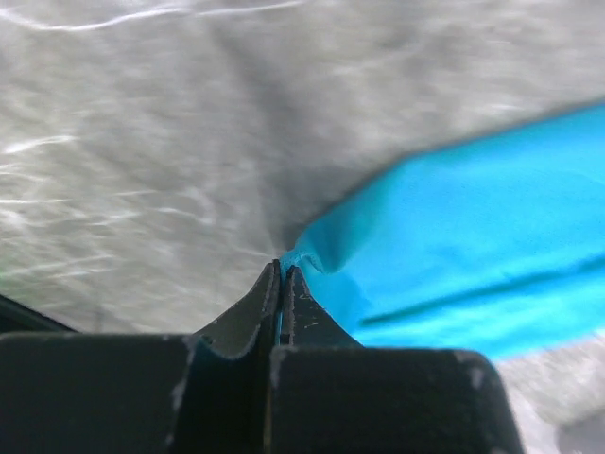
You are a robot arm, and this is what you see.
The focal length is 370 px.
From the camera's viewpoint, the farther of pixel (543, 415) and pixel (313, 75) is pixel (543, 415).
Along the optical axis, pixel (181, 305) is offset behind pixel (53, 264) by 0.037 meters.
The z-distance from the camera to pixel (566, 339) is 0.309 meters.
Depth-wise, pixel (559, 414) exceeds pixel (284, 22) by 0.374 meters.
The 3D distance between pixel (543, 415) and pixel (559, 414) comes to 0.028 meters.
